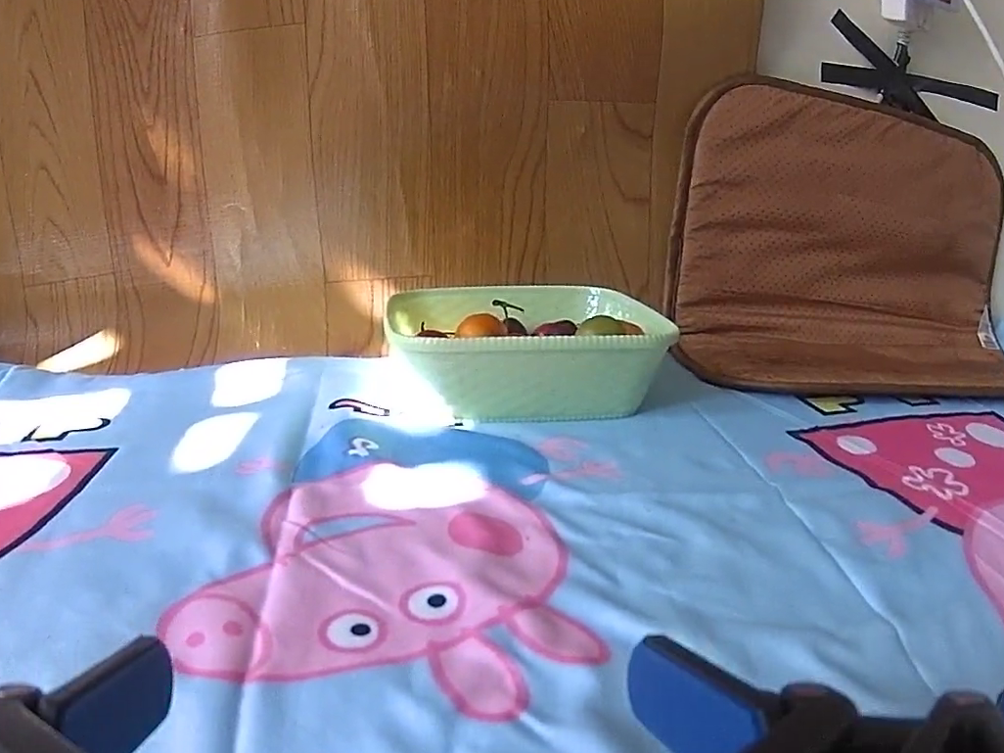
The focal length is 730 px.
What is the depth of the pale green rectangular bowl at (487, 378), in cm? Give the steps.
Real size ≈ 15.9 cm
Opposite edges: (394, 355), (668, 351)
Size in pixels = √((668 - 394)² + (355 - 351)²) = 274 px
Distance = focal length × real size / size in pixels = 730 × 15.9 / 274 = 42.4 cm
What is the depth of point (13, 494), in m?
0.361
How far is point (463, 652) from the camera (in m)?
0.245
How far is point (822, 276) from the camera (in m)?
0.553
